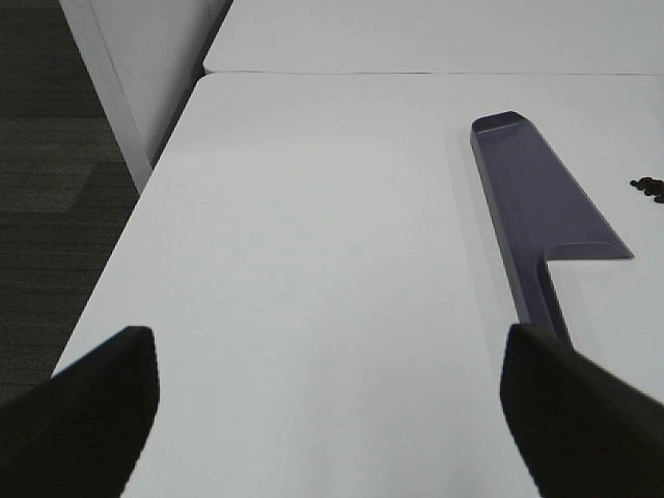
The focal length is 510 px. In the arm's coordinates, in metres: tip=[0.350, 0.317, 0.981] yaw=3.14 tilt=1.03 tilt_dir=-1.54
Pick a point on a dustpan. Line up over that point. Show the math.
Dustpan: at (540, 208)
Where the gripper would land: below the picture
Gap right in the picture ≈ 0.202 m
Gap up in the picture ≈ 0.280 m
Picture right, in the arm's axes = (cos(yaw), sin(yaw)) = (cos(3.14), sin(3.14)) = (-1.000, 0.002)
Picture up, in the arm's axes = (-sin(yaw), cos(yaw)) = (-0.002, -1.000)
Move = gap right × picture right + gap up × picture up = 0.202 × (-1.000, 0.002) + 0.280 × (-0.002, -1.000) = (-0.203, -0.280) m
Target = tip + move = (0.350, 0.317) + (-0.203, -0.280) = (0.147, 0.037) m
Distance to move = √((-0.203)² + (-0.280)²) = 0.346 m
Already lined up (within 0.02 m)? 0.346 ≥ 0.02, so no
